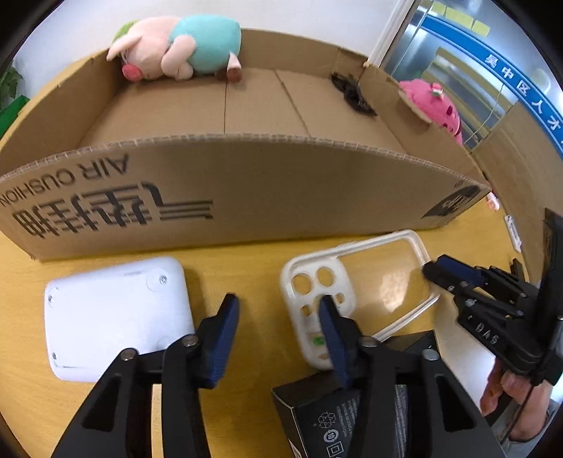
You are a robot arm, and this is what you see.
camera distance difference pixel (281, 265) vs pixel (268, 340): 2.4 cm
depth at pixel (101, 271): 9.0 cm
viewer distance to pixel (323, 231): 14.8 cm
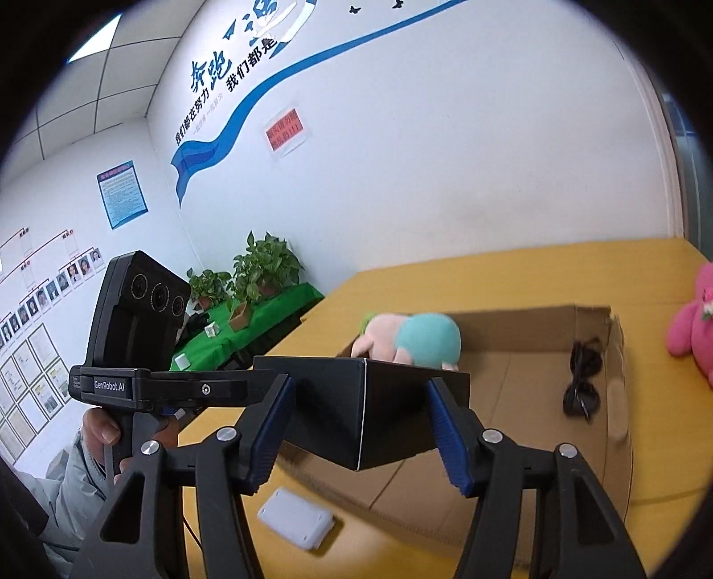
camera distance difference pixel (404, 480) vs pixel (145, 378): 19.9 cm
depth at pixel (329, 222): 116.7 cm
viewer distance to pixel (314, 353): 69.3 cm
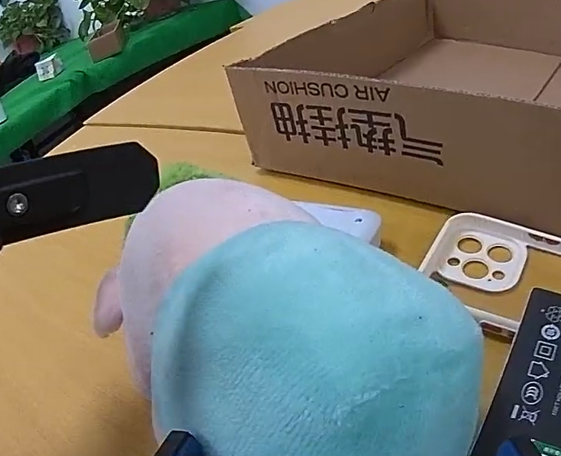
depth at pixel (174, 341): 12.3 cm
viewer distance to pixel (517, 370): 14.6 cm
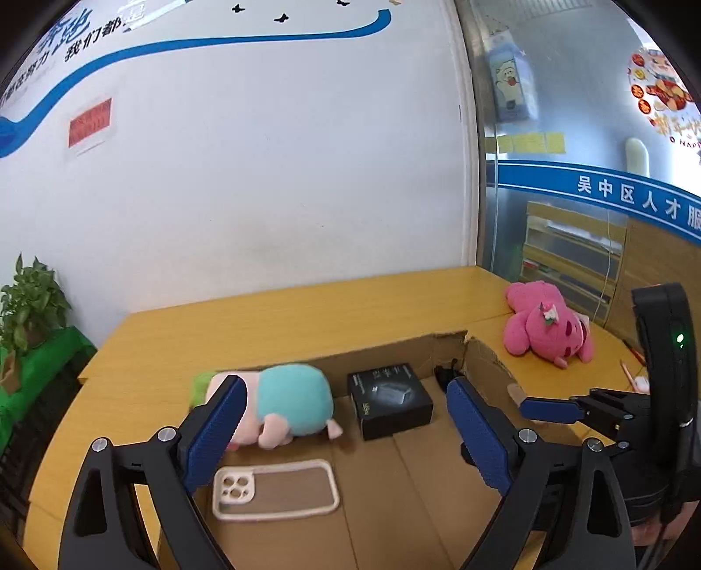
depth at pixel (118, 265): 67.7 cm
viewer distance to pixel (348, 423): 36.1 cm
